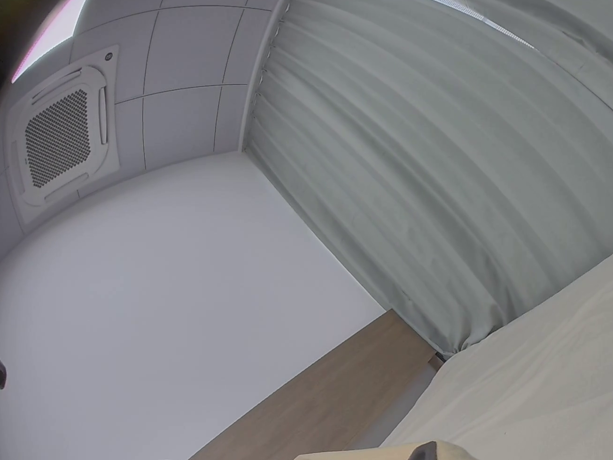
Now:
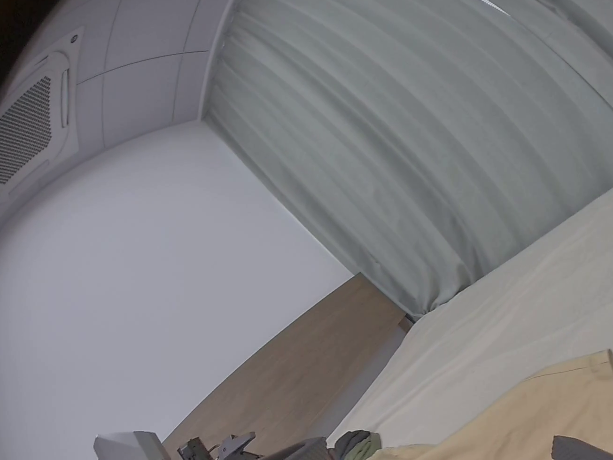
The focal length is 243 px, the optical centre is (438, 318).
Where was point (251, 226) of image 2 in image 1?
[287, 258]
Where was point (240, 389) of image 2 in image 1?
[266, 419]
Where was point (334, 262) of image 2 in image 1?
[367, 297]
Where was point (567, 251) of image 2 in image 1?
[606, 299]
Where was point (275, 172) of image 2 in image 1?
[313, 207]
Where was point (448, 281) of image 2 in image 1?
[480, 321]
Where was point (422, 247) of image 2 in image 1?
[455, 286]
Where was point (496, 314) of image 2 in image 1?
[531, 366]
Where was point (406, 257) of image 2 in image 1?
[438, 296]
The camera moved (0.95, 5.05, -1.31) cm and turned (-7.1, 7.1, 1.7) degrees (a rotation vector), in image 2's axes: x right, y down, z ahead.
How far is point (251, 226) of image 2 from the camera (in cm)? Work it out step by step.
In image 1: (287, 258)
Lens distortion: too large to triangulate
Depth ≈ 118.1 cm
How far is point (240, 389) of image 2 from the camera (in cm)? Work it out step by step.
In image 1: (266, 419)
Lens distortion: too large to triangulate
Depth ≈ 80.2 cm
